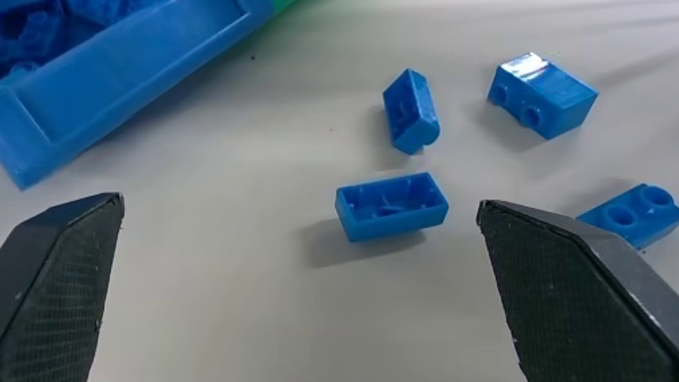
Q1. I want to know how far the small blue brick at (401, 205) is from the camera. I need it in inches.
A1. 7

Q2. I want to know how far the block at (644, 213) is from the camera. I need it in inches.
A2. 6

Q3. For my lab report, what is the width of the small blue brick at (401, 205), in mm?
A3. 18

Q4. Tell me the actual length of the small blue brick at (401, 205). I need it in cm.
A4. 3

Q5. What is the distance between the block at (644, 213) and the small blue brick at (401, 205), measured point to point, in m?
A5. 0.07

